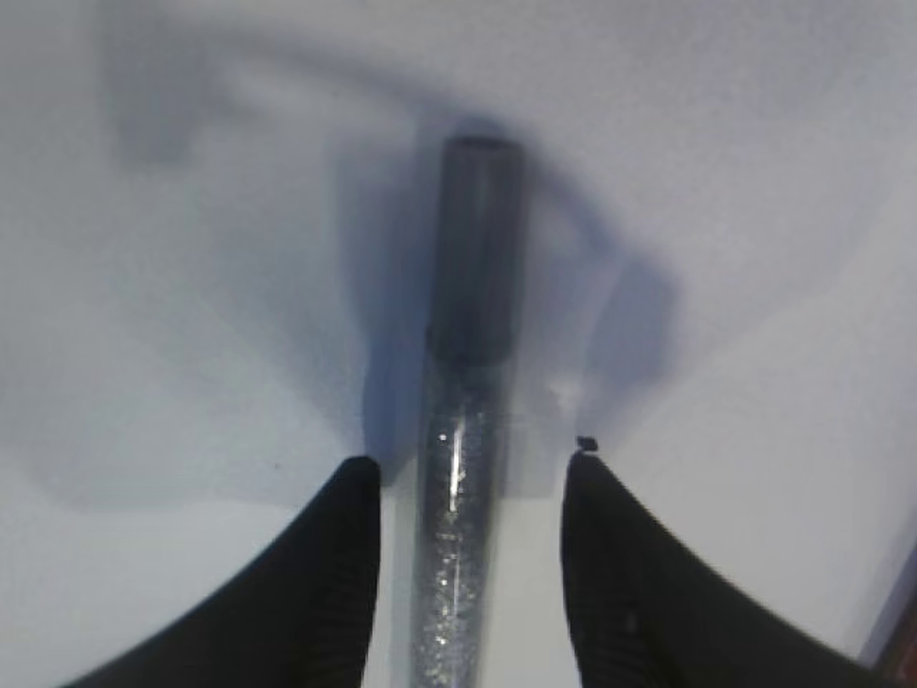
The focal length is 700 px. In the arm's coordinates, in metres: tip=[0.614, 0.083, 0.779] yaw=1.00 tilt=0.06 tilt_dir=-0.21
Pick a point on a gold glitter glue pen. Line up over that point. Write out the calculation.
Gold glitter glue pen: pixel (482, 187)
Spot straight below the gripper: (472, 504)
Error right in the picture ~ 0.000 m
Error up in the picture ~ 0.054 m
Picture right, in the arm's axes = (cos(yaw), sin(yaw)) = (cos(1.00), sin(1.00)) = (0.540, 0.841)
Picture up, in the arm's axes = (-sin(yaw), cos(yaw)) = (-0.841, 0.540)
Move = error right * picture right + error up * picture up = 0.000 * (0.540, 0.841) + 0.054 * (-0.841, 0.540) = (-0.045, 0.029) m
Goal = tip + move = (0.614, 0.083) + (-0.045, 0.029) = (0.569, 0.112) m
Distance to move = sqrt((-0.045)**2 + 0.029**2) = 0.054 m
Lined up before the move (within 0.02 m)? 0.054 >= 0.02, so no
